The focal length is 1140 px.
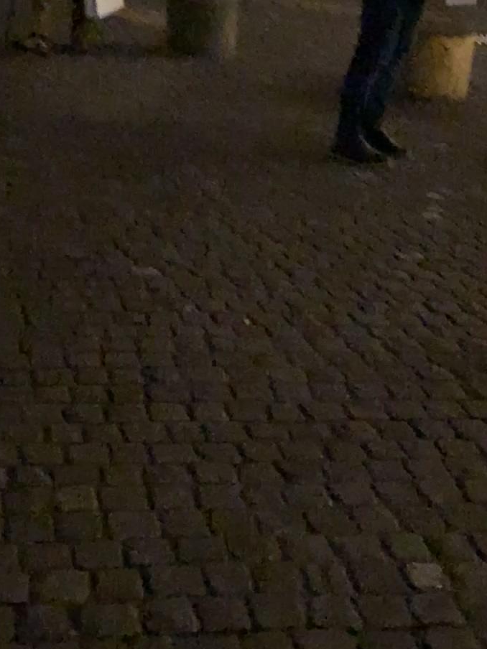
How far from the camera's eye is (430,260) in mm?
4131

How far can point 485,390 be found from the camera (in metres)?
3.10

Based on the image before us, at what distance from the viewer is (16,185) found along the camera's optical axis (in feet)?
15.2

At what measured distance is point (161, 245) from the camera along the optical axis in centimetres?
406

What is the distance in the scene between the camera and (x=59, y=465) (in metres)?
2.51

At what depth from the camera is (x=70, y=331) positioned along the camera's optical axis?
10.7ft

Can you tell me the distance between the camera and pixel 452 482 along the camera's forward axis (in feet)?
8.57

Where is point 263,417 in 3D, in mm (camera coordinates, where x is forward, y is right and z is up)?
(2827, 50, -230)

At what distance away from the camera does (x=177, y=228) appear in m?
4.25

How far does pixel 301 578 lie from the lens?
7.17 ft
